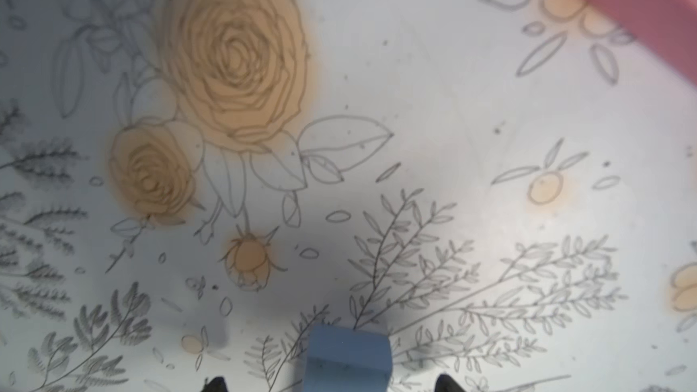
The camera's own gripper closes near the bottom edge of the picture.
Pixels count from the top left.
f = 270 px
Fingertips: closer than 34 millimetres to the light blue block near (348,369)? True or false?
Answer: True
